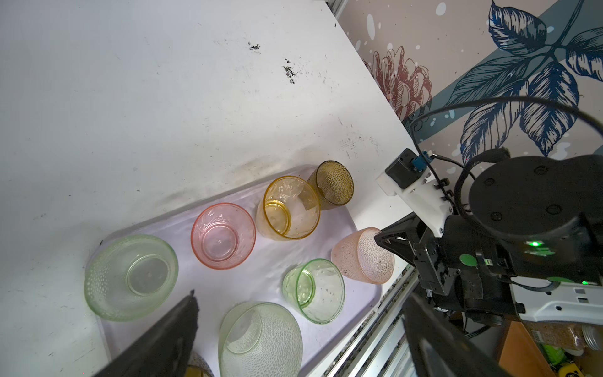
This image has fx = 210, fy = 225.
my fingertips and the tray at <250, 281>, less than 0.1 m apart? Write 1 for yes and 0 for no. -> 0
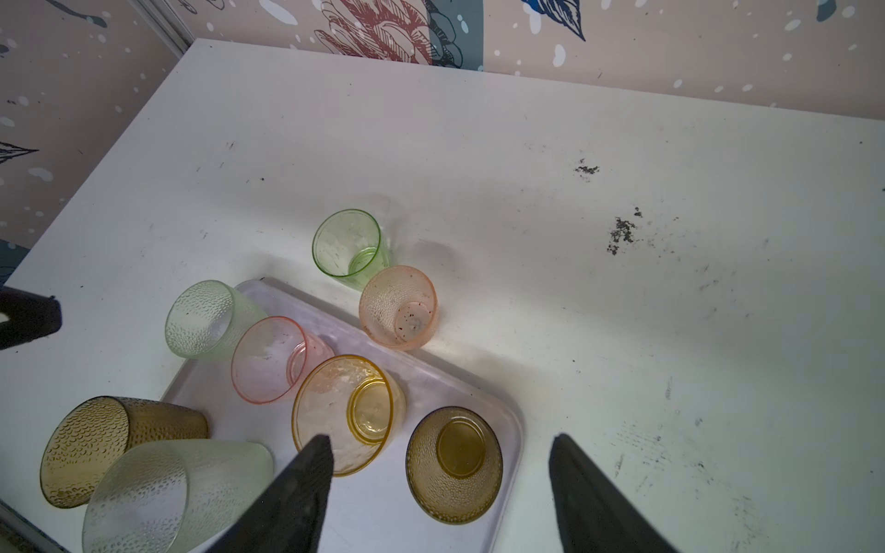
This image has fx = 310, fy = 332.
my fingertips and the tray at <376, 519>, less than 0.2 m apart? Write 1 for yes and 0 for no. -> 0
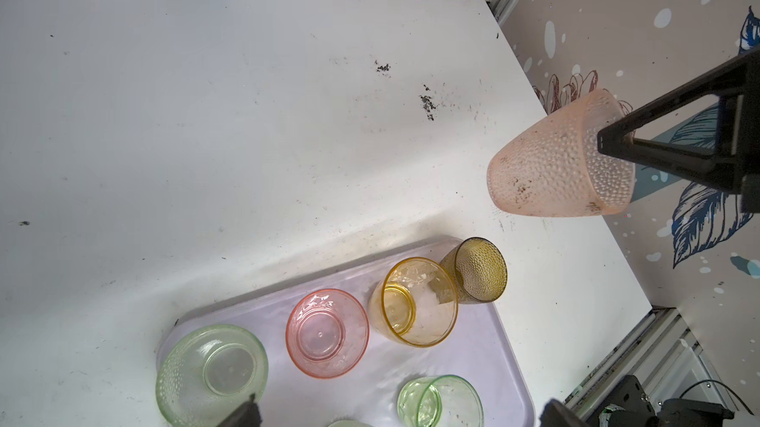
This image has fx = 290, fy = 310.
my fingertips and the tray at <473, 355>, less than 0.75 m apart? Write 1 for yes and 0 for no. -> 1
